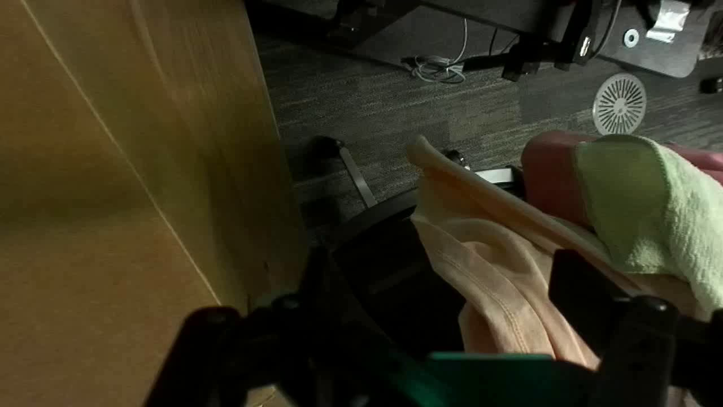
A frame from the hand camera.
> how much further is the point at (420, 117) than the peach shirt near (509, 265) from the cam
A: 0.456 m
B: 0.692 m
C: 1.049 m
C
> Work out how far the point at (653, 161) is from the camera's viewpoint.
A: 0.248 m
B: 0.133 m
A
> What's the spatial distance between the peach shirt near (509, 265) and the point at (366, 142)?
A: 1.686 m
B: 2.709 m
C: 0.653 m
D: 1.049 m
D
> Determine the additional camera distance of the point at (366, 142) over the point at (567, 223).
A: 1.818 m
B: 6.226 m
C: 0.982 m
D: 3.364 m
C
> Distance, the point at (461, 163) to the point at (448, 254)?
A: 1.094 m
B: 0.574 m
A
> From where this photo was taken, how far away is the point at (180, 284)?
A: 0.153 m
B: 0.260 m
B
